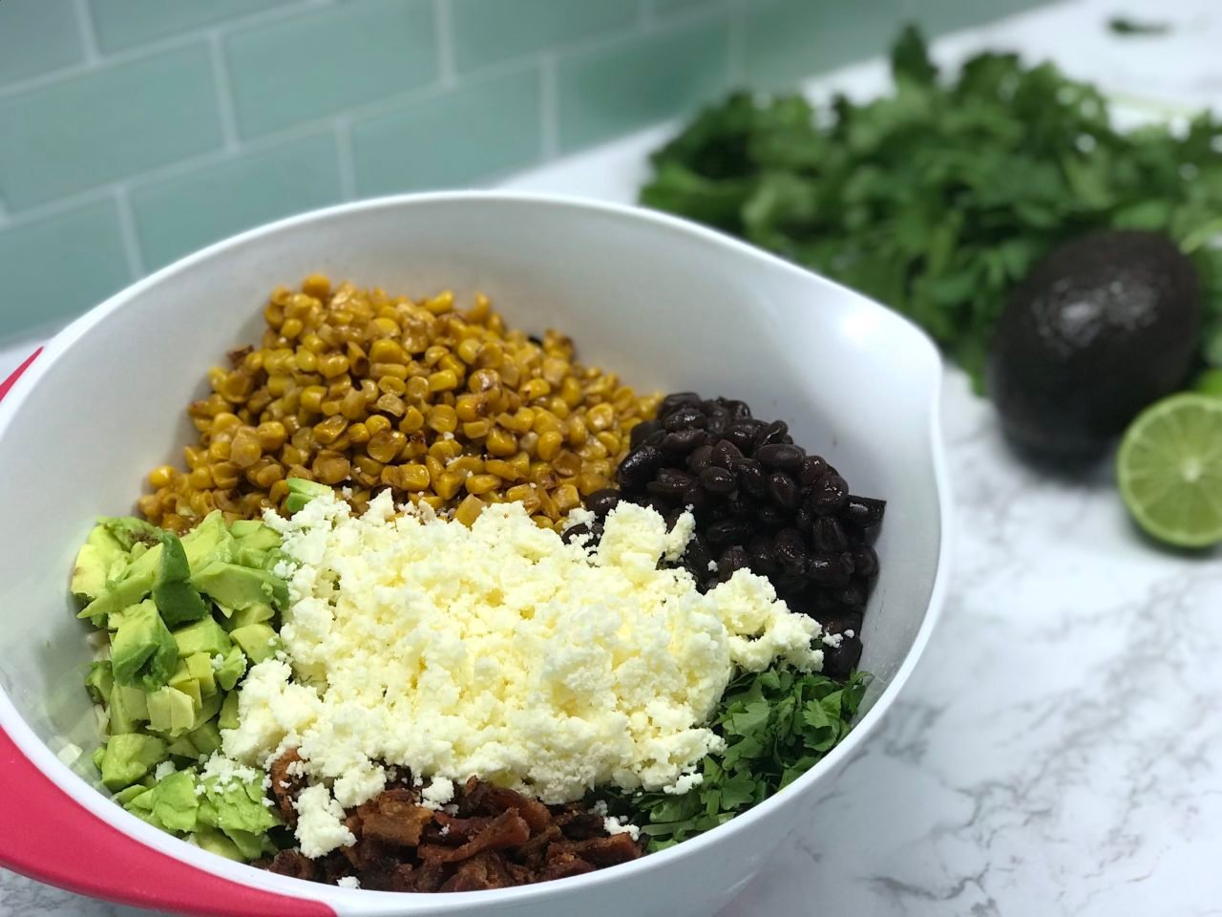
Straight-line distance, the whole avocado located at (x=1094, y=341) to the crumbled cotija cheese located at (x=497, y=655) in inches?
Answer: 10.1 in
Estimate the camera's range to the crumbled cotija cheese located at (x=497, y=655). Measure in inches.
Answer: 19.3 in
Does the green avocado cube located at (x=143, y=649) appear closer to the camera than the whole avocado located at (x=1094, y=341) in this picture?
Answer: Yep
